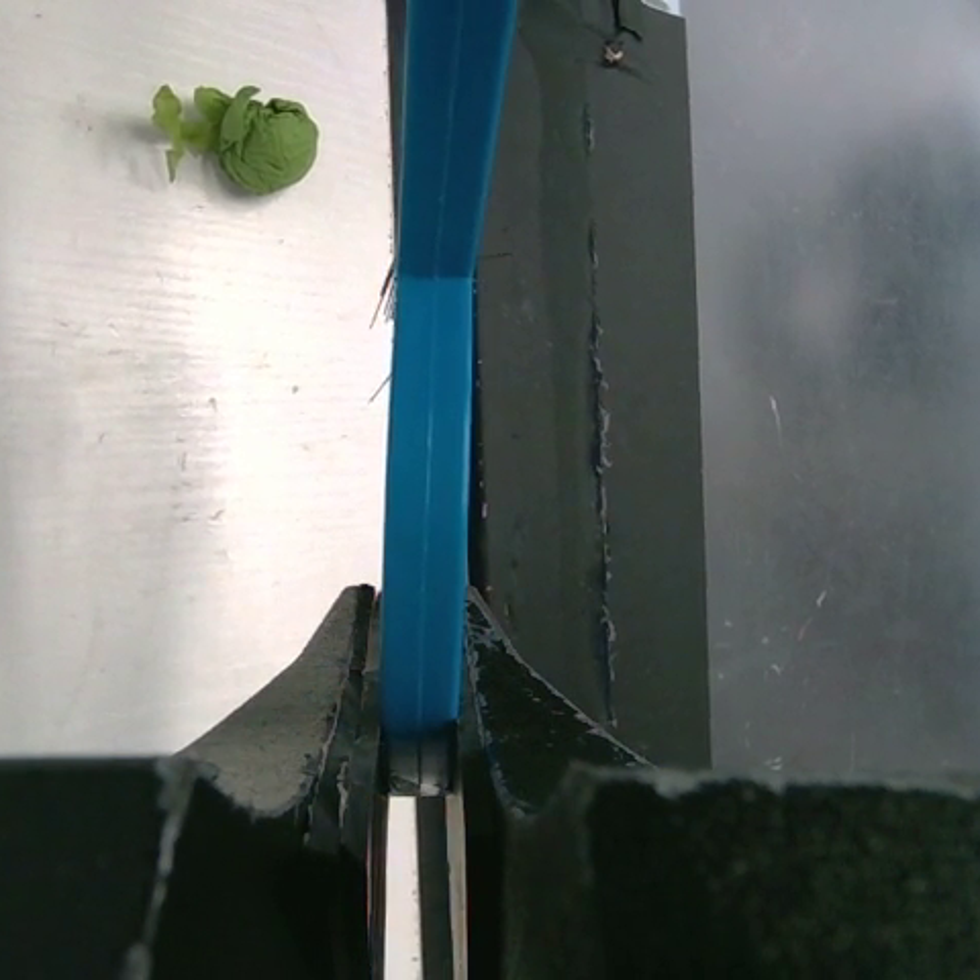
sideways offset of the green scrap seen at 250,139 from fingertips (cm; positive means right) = -5.7
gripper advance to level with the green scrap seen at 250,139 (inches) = 6.7
